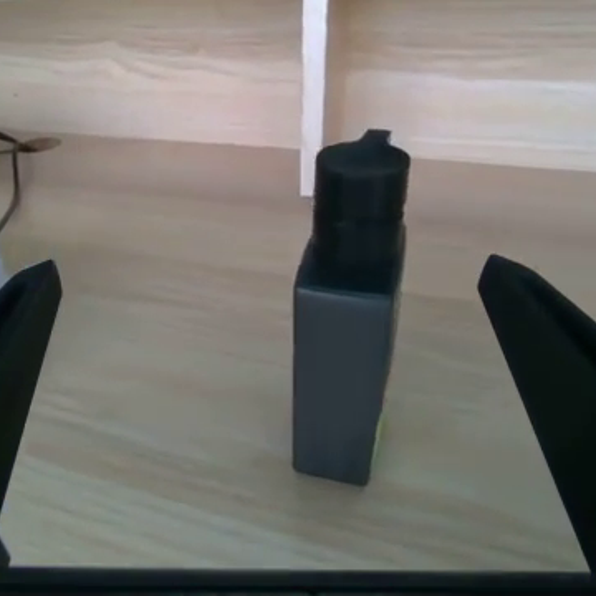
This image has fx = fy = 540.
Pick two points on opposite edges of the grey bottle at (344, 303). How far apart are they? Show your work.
True size ≈ 3.4 cm
Opposite edges: (294, 298), (396, 310)
Size in pixels = √((396 − 294)² + (310 − 298)²) = 103 px
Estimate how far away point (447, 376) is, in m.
0.281
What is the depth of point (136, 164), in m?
0.542
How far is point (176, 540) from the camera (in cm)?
22.6
